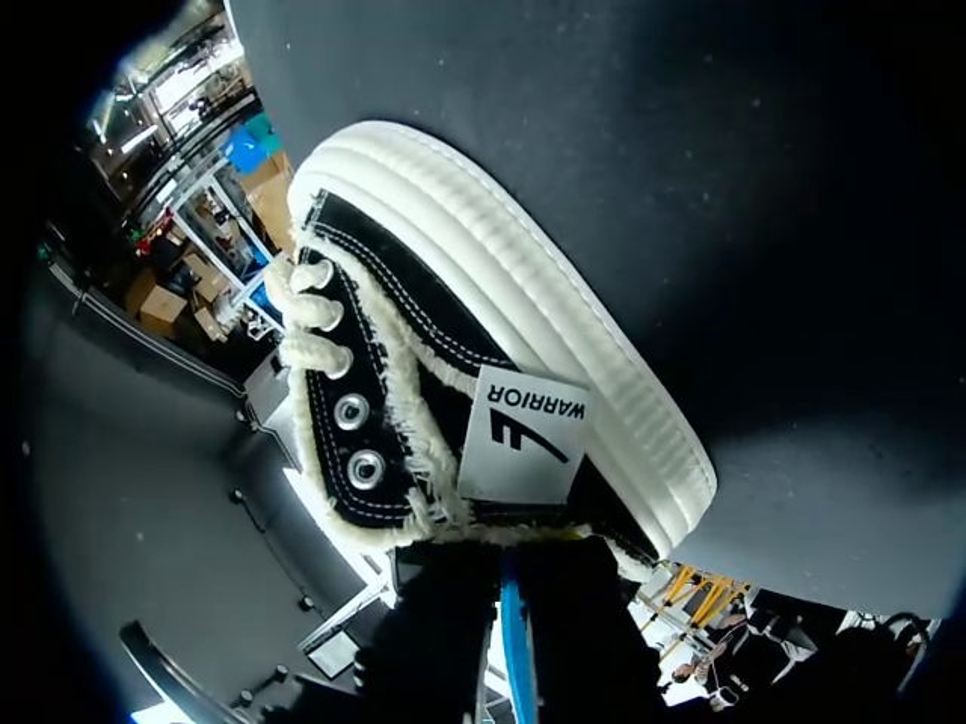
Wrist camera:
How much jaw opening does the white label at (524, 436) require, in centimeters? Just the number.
3.4
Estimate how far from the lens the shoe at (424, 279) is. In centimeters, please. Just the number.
8.9
